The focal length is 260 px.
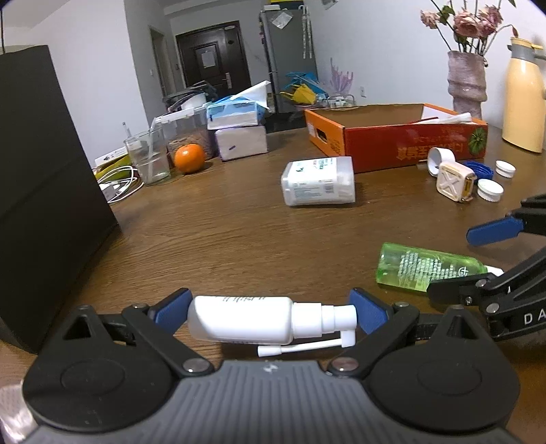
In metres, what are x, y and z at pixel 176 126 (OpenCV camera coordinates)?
(-0.206, -0.219, 0.492)

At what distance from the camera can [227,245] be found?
264 millimetres

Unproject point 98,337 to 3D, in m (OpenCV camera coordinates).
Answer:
(-0.055, 0.035, 0.062)

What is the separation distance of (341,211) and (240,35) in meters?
4.797

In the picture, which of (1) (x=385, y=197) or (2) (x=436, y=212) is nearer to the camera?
(2) (x=436, y=212)

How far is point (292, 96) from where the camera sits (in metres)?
2.564

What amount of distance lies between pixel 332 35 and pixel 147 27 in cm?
238.1

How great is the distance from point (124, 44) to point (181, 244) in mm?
2813

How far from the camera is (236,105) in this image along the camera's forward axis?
454 millimetres

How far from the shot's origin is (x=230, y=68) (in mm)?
3925

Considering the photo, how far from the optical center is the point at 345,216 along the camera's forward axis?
275 millimetres

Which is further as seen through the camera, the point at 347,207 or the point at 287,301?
the point at 347,207

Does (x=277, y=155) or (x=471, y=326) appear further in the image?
(x=277, y=155)

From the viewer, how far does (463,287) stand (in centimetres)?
11.8

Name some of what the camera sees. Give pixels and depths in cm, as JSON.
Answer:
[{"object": "white plastic nasal-spray bottle", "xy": [246, 323], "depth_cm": 12.7}]

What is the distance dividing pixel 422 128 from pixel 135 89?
2.733m

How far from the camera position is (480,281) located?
0.106m

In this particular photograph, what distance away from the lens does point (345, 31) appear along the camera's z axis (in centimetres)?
162.5
